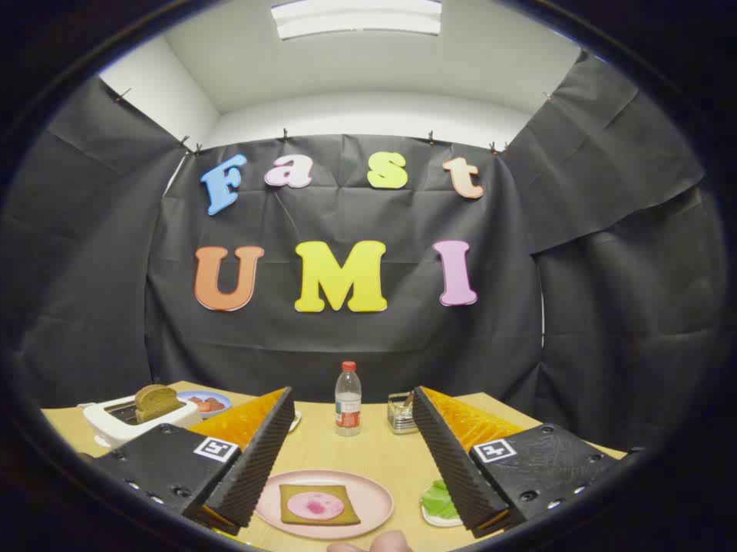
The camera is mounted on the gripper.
Looking at this photo, what's the depth of the spot at [433, 129]? Roughly is fine. Reply in plain English. Approximately 124 cm.
Which is at a greater distance from the camera, the spot at [321, 105] or the spot at [483, 304]? Reply in plain English. Looks like the spot at [321, 105].
Estimate how far from the lens the spot at [574, 298] is. Roughly is fine. Reply in plain English. 71 cm or so.
Say the depth of the spot at [446, 342]. Roughly is fine. Reply in plain English. I'd say 93 cm.
Let me know the depth of the spot at [458, 276]. Roughly is fine. Reply in plain English. Around 98 cm.
In this photo, does the spot at [562, 331] lie less than 200 cm from the point the shot was taken from? Answer yes or no. yes
Report the point-to-point distance between the spot at [321, 105] and the spot at [574, 298]. Roughly is fine. Reply in plain English. Looks like 197 cm.
